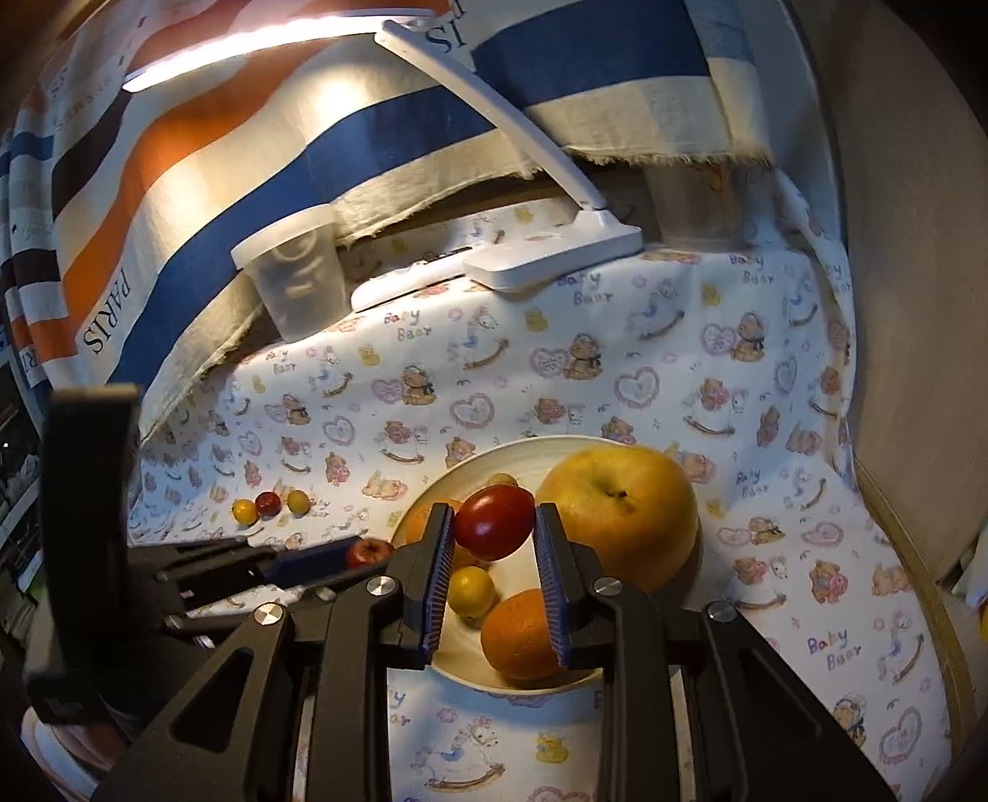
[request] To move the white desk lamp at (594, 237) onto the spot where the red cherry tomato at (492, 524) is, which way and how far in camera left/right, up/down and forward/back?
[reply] 72 mm to the left, 160 mm down and 131 mm back
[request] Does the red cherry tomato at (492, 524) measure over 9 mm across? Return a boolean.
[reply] true
